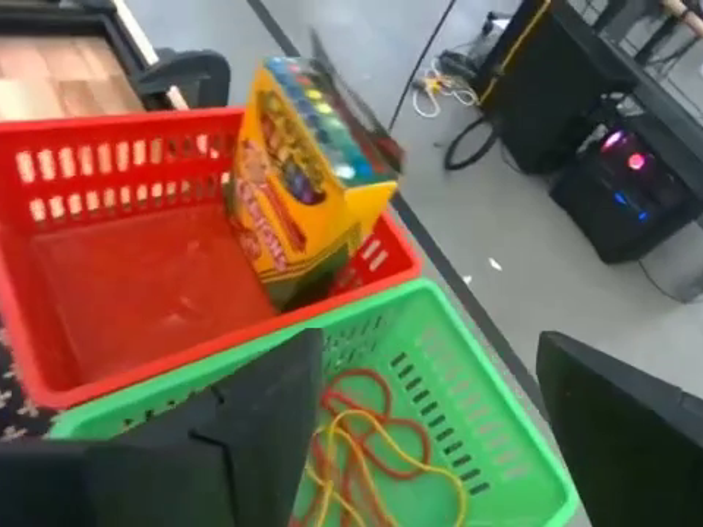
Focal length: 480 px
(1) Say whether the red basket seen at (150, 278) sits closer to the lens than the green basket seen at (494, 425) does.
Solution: No
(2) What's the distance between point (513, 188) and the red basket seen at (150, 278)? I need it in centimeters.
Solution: 213.5 centimeters
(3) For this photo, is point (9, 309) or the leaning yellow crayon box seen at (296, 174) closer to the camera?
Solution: Point (9, 309)
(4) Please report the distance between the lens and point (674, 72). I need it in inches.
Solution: 99.3 inches
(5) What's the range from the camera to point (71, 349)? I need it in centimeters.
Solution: 20.3 centimeters
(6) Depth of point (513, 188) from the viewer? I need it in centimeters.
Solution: 215.8 centimeters
